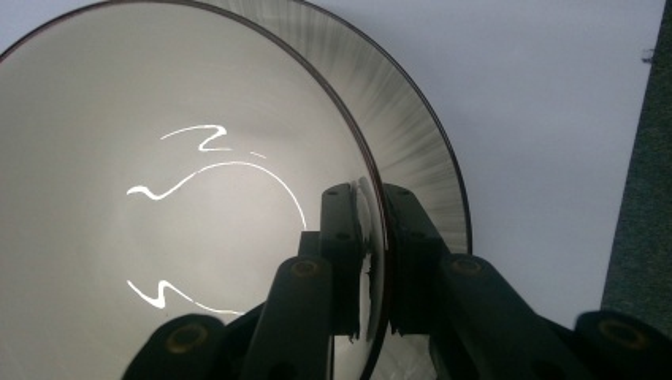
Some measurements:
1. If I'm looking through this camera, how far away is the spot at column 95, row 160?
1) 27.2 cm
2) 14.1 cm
2
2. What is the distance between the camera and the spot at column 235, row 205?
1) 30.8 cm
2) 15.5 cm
2
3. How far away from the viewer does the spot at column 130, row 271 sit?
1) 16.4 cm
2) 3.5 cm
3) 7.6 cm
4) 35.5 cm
1
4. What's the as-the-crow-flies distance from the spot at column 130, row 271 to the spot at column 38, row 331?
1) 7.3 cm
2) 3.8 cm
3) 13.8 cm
2
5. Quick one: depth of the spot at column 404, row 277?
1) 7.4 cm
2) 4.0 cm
1
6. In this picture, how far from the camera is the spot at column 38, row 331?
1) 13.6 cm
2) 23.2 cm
1
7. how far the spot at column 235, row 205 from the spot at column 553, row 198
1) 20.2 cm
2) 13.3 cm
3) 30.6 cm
2
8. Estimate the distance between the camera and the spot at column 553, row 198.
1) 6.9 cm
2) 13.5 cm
2
